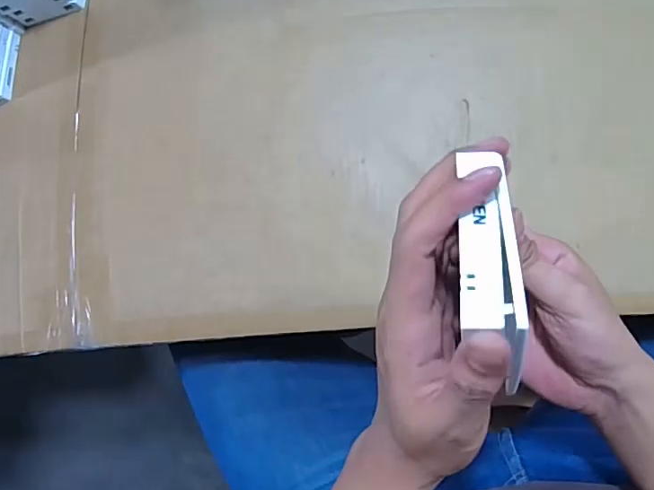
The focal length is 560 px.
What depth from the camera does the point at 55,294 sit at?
0.493m

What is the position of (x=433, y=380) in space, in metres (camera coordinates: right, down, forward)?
(0.047, 0.060, 0.238)

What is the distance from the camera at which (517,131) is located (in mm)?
425

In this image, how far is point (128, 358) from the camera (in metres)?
1.307

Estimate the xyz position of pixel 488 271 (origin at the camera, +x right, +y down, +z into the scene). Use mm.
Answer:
(62, 9, 208)

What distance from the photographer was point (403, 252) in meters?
0.227

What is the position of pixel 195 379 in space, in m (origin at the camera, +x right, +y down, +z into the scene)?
(-0.135, 0.134, 0.542)

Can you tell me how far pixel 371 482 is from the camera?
0.278m

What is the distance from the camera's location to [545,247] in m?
0.311

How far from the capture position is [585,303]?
11.05 inches

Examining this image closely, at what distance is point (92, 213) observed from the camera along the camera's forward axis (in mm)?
495

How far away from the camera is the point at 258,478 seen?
45.9 centimetres
